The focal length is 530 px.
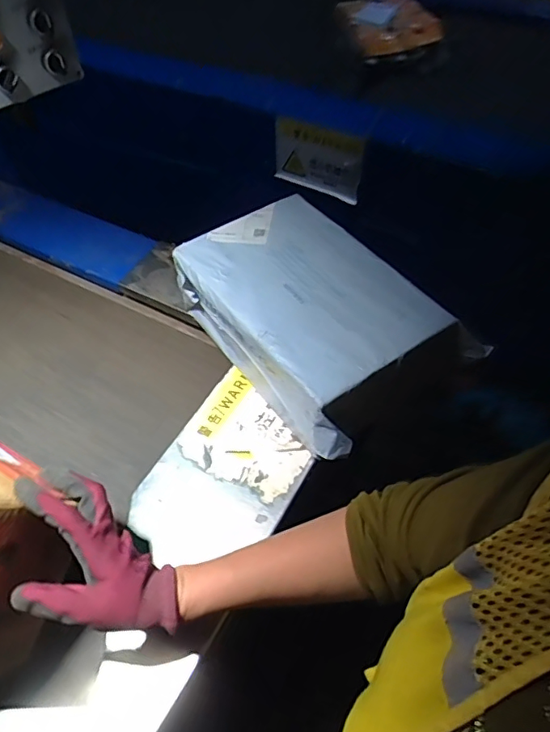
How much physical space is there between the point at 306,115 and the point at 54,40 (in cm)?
52.7

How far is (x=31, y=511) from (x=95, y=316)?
425 mm

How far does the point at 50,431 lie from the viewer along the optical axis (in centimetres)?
66.6

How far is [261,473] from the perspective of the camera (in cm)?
58.3

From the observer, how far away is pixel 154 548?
0.54 m

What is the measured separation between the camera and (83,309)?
0.79m

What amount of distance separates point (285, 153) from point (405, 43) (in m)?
0.40

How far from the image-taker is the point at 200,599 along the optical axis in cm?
43.6

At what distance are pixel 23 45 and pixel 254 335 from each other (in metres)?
0.48

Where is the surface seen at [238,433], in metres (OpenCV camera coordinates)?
(-0.043, 0.079, 0.621)

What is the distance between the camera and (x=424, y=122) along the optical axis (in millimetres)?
908

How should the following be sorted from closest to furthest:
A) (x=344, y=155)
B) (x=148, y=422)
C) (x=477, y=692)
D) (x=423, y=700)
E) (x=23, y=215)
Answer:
(x=477, y=692) < (x=423, y=700) < (x=148, y=422) < (x=23, y=215) < (x=344, y=155)

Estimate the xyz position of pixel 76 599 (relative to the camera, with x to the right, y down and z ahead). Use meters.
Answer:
(-0.152, 0.179, 0.404)

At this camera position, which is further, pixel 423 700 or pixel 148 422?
pixel 148 422

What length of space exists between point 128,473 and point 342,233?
0.39 metres

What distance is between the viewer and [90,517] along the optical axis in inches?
17.78

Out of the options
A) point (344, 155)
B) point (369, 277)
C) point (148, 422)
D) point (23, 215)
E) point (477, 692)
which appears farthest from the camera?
point (344, 155)

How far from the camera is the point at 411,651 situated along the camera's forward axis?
0.32 meters

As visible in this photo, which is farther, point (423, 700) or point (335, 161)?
point (335, 161)

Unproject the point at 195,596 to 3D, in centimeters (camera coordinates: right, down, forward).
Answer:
(-6.6, 19.1, 43.7)

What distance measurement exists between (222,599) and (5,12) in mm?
697

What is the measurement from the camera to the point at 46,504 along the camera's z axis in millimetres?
414

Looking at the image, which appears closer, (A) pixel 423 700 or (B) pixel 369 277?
(A) pixel 423 700
